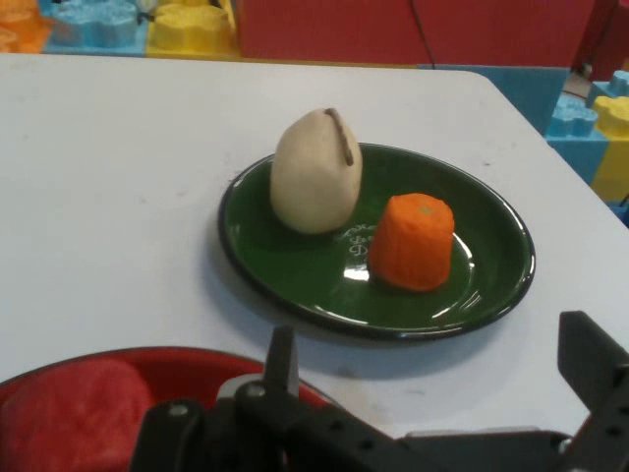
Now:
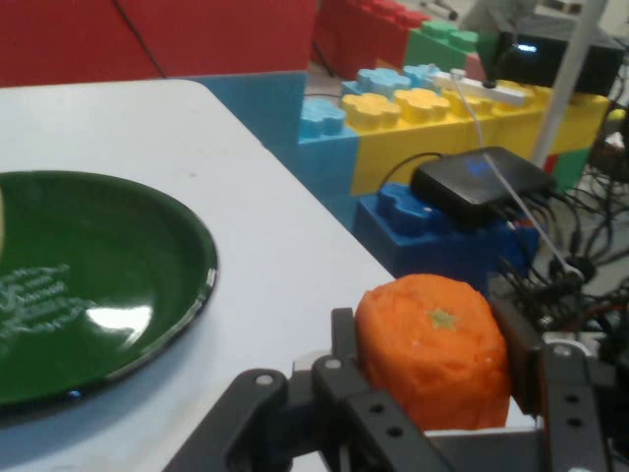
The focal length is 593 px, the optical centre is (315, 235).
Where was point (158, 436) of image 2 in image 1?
[489, 385]
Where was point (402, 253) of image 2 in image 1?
out of view
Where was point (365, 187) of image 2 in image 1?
[606, 194]
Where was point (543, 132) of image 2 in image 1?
out of view
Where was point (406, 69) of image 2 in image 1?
out of view
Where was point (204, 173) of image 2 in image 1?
[499, 164]
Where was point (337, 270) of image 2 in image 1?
out of view
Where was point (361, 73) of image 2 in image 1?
[617, 74]
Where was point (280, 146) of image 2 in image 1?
hidden
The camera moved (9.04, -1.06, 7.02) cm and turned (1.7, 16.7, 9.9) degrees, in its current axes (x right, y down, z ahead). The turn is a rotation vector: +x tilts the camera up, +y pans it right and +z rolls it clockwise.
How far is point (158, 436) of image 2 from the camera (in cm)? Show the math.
In image 1: (489, 385)
Lens distortion: small
Corrected for the turn = (489, 385) rotated by (-1.7, -16.7, -9.9) degrees = (336, 380)
Shift in x = 336 - 158 = 178 px
Pixels from centre = 336 - 315 = 21 px
Depth = (focal length · move right - pixels from centre · move ahead) / shift = (593 · 9.04 - 21 · 7.02) / 178 = (5360.72 - 147.42) / 178 = 5213.3 / 178 = 29.3 cm
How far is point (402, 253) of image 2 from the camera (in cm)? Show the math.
In image 1: out of view, so can't triangulate
Estimated depth ≈ 94.9 cm
